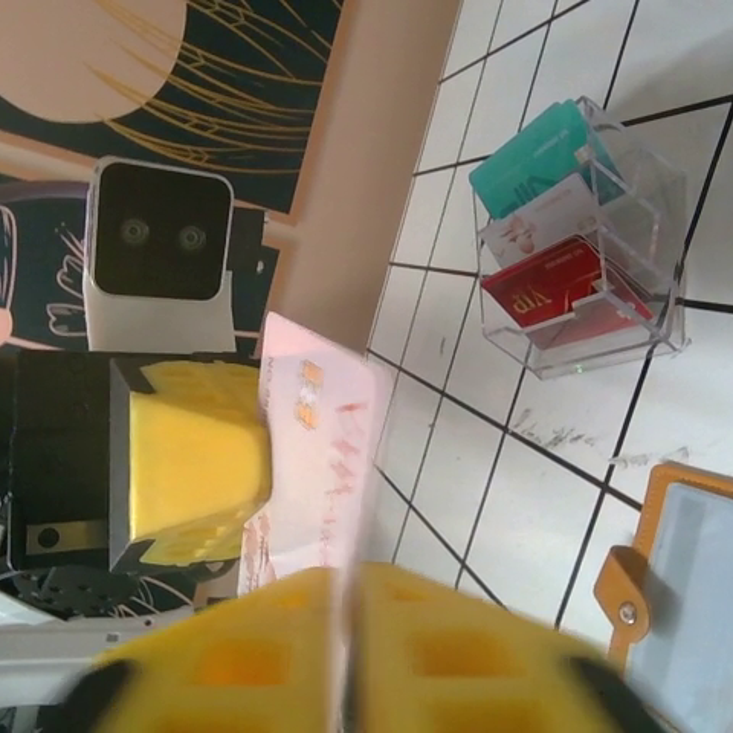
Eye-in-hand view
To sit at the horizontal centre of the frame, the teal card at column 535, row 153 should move left.
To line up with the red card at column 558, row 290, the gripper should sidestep right.
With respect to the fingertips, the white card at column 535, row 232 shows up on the right side of the frame.
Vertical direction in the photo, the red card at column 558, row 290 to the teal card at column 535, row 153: up.
